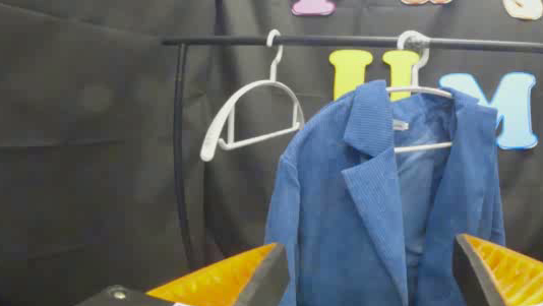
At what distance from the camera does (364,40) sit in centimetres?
45.0

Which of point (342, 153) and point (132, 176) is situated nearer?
point (342, 153)

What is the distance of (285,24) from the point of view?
118.5cm

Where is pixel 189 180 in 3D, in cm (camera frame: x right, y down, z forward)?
(-31.6, 12.9, 122.3)

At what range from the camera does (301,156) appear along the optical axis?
39.6cm

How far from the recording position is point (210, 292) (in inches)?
4.77

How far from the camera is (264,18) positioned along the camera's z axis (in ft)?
4.011

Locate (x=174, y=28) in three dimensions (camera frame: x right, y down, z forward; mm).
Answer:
(-395, -495, 1120)

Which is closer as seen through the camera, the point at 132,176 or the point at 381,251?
the point at 381,251

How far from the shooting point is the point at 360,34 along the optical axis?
104.7 centimetres

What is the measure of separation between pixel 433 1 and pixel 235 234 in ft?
4.153

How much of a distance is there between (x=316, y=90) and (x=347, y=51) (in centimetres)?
19.9

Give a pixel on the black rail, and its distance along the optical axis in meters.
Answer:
(420, 42), 0.409 meters

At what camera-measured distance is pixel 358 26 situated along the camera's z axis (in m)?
1.050

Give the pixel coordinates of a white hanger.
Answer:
[420,89]

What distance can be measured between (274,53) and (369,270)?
1010 mm

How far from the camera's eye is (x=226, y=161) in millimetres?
1266

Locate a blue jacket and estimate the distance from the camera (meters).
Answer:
(369, 226), 0.356 meters

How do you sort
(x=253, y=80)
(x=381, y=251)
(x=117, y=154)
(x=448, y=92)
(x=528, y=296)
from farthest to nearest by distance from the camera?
(x=253, y=80), (x=117, y=154), (x=448, y=92), (x=381, y=251), (x=528, y=296)

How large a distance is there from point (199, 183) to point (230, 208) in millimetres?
160
